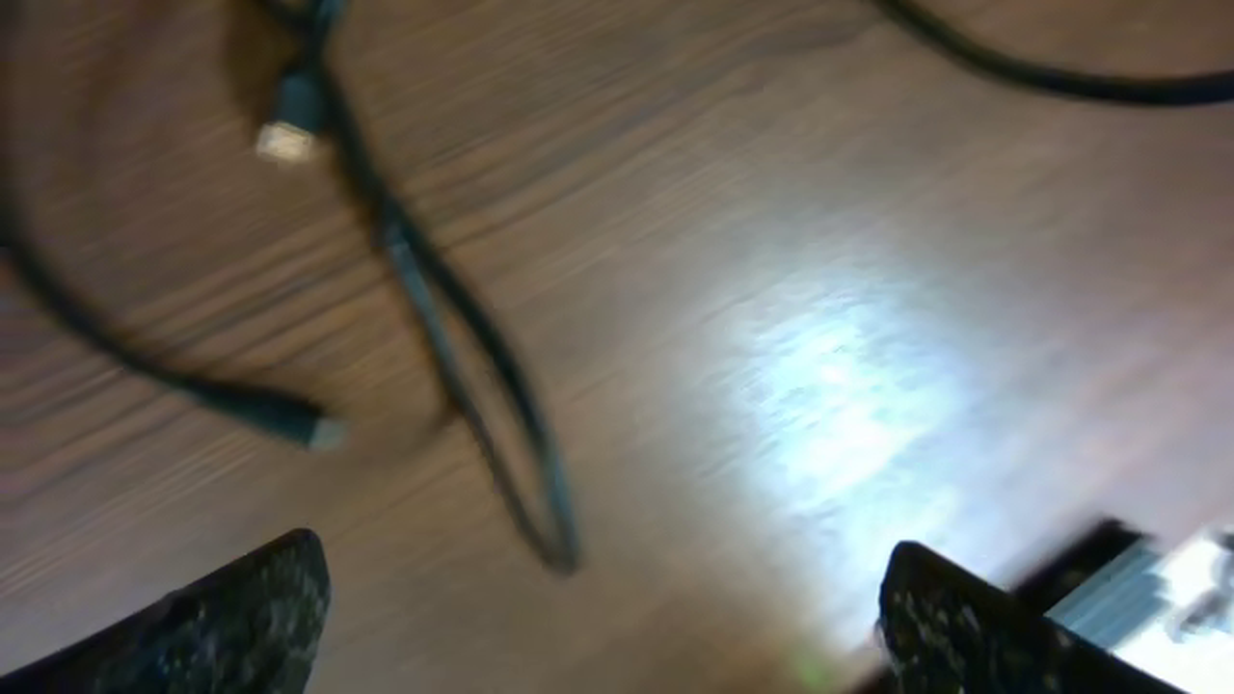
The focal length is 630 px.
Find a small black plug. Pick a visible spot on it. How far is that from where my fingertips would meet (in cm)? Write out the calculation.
Where the fingertips would meet: pixel (612, 570), depth ≈ 9.5 cm
Small black plug: pixel (294, 128), depth ≈ 19.9 cm
Forward = object depth - fingertip depth = 19.9 - 9.5 = 10.4 cm
Right of the fingertips ≈ -10.3 cm
Down from the fingertips ≈ -10.4 cm
Distance = √(forward² + right² + down²) = √(10.4² + (-10.3)² + (-10.4)²) = 18.0 cm
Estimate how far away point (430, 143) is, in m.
0.216
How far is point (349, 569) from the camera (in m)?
0.240
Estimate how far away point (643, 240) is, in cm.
24.4
